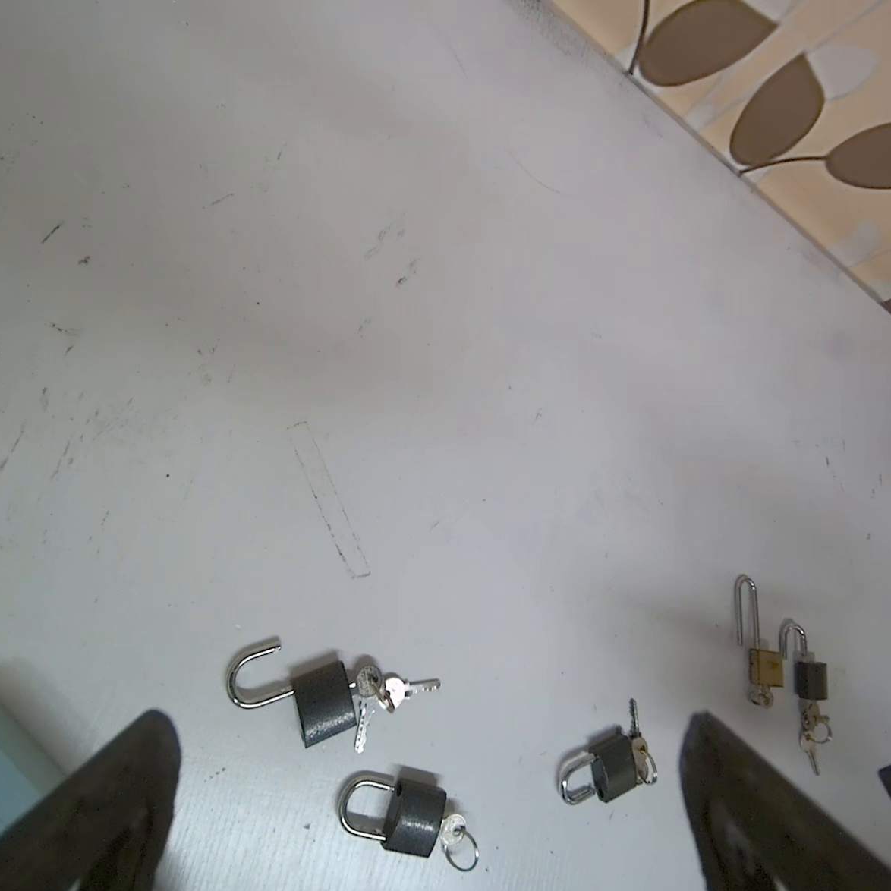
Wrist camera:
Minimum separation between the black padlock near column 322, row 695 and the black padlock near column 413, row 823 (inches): 1.6 inches
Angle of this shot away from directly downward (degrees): 28 degrees
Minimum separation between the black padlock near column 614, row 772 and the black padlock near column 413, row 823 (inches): 4.4 inches
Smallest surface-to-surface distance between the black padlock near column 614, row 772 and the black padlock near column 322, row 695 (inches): 6.7 inches
